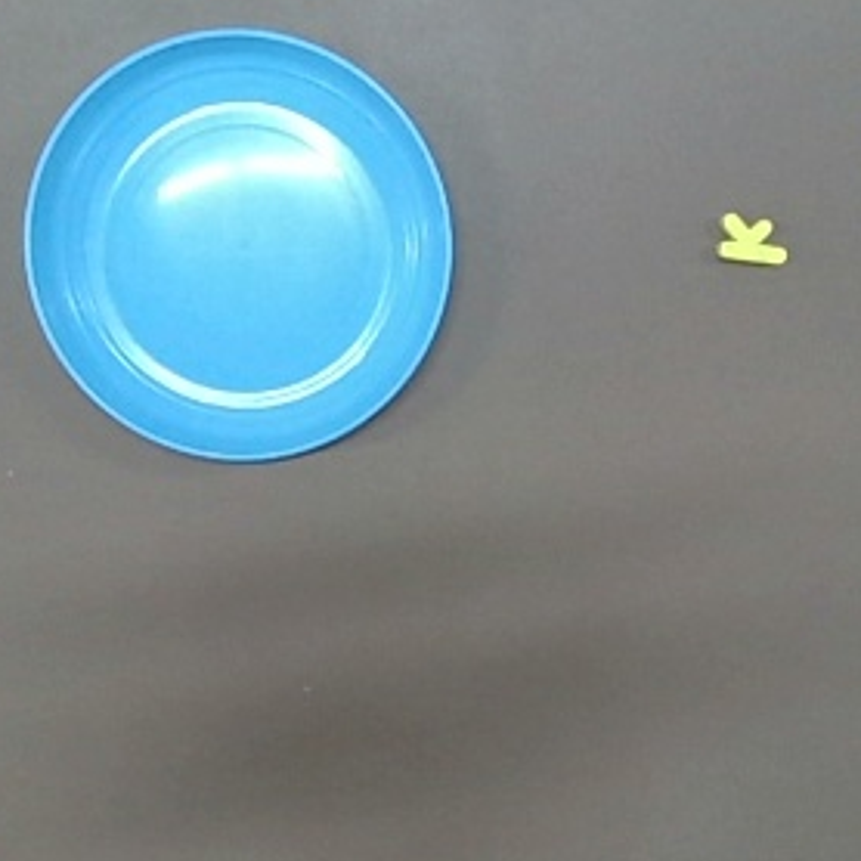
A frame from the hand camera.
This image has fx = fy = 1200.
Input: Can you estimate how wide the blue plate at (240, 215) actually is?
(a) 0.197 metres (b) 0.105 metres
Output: (a) 0.197 metres
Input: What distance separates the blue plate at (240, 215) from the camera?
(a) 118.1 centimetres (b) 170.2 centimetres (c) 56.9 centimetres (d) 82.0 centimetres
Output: (c) 56.9 centimetres
